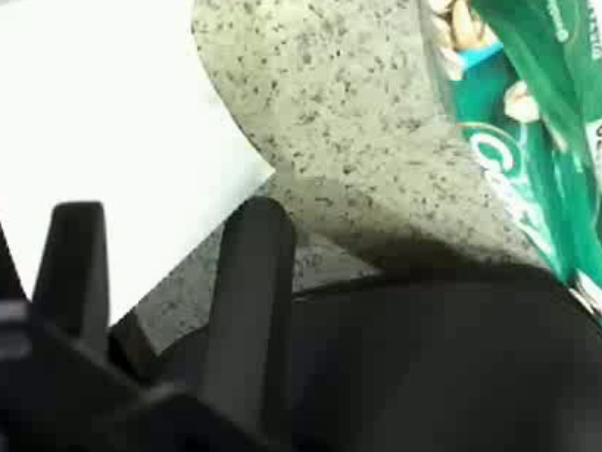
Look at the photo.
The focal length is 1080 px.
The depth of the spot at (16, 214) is 40.3 cm.
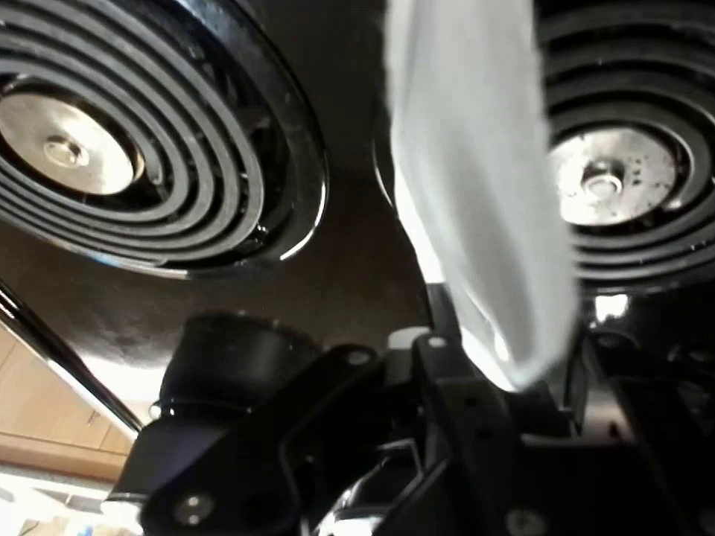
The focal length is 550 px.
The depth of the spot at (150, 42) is 20.2 cm.
